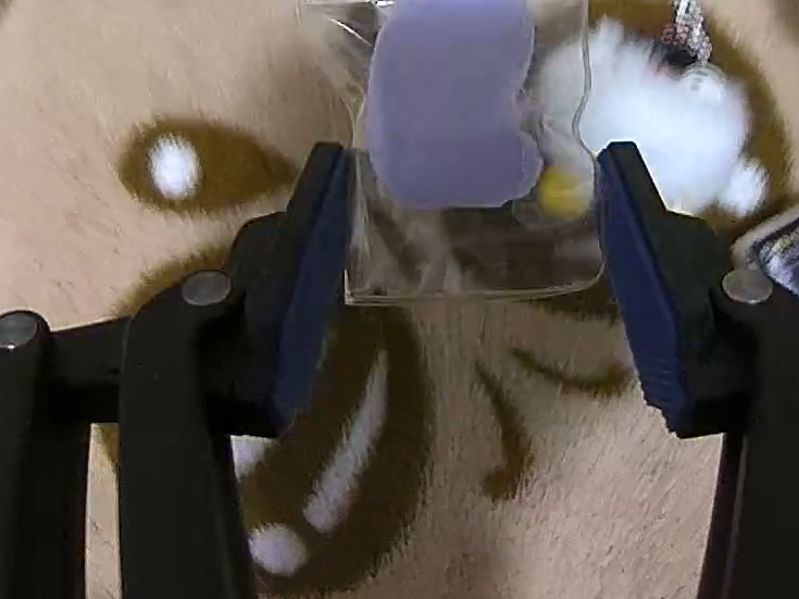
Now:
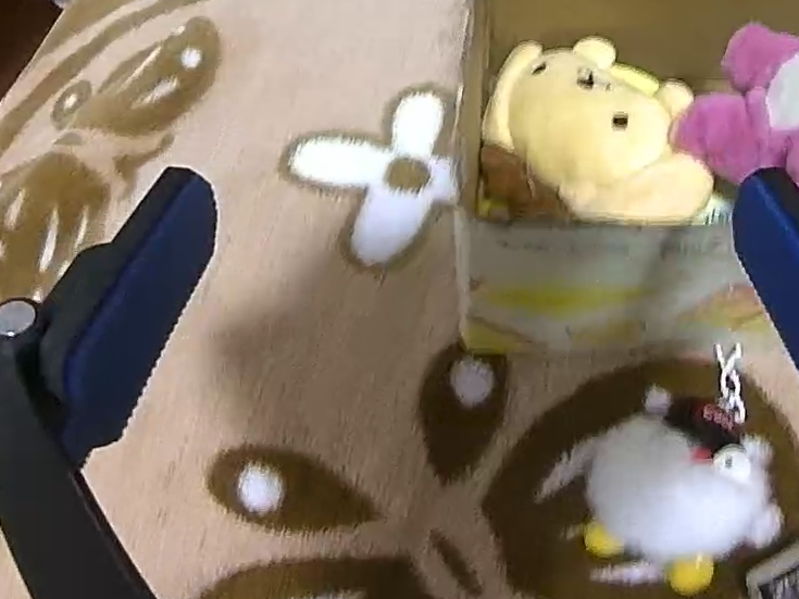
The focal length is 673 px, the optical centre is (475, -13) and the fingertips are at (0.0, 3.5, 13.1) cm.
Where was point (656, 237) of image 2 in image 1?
out of view
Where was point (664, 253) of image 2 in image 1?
out of view
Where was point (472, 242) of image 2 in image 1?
out of view
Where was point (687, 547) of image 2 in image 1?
[655, 178]
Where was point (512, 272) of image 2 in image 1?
out of view
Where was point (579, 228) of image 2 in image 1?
out of view
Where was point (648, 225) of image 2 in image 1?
out of view
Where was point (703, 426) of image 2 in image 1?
[662, 45]
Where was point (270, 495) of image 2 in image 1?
[184, 172]
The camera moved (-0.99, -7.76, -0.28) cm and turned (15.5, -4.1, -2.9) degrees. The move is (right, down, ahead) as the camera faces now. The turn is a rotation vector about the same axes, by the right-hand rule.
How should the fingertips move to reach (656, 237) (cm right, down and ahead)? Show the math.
Match in image 1: out of view, so can't triangulate
Depth by eye ≈ 15.4 cm
Right of the camera ≈ 4.5 cm
Down from the camera ≈ 6.2 cm
Offset = (right, down, depth) - fingertips = (4.5, 6.2, 15.4) - (0.0, 3.5, 13.1) = (4.5, 2.7, 2.3) cm
If I closed now, would that point be between the fingertips? no
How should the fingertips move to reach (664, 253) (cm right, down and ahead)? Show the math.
Match in image 1: out of view, so can't triangulate
Depth by eye ≈ 16.0 cm
Right of the camera ≈ 4.9 cm
Down from the camera ≈ 6.9 cm
Offset = (right, down, depth) - fingertips = (4.9, 6.9, 16.0) - (0.0, 3.5, 13.1) = (4.9, 3.4, 2.9) cm
If I closed now, would that point be between the fingertips? no
